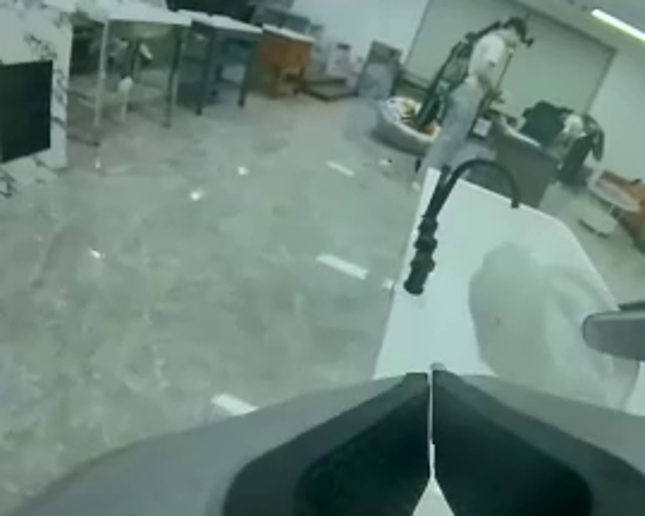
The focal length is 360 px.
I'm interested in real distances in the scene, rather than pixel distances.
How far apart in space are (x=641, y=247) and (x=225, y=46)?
5.163 meters

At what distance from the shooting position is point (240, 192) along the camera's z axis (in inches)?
82.69

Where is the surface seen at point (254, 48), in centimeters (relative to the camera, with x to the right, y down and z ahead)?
(-73.0, -194.9, 317.8)

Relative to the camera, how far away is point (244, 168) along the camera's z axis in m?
2.373

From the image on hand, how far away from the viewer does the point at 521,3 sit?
3.634 m

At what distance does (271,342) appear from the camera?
1.319 m

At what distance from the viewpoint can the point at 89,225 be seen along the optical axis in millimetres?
1542

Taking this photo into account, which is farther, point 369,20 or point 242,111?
point 369,20

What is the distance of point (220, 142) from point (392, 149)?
1812 millimetres

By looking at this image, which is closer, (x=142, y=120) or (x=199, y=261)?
(x=199, y=261)

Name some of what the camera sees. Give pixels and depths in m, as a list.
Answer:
- faucet (424, 256): 0.802 m

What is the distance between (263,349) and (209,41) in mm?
2578

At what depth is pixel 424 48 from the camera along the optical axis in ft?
14.536

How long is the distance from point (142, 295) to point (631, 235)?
4.925 m

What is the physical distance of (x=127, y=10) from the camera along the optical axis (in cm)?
190.9

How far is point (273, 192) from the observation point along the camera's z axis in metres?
2.202

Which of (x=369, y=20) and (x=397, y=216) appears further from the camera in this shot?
(x=369, y=20)

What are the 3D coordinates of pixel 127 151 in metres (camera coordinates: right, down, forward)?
(-1.204, -0.602, 2.127)
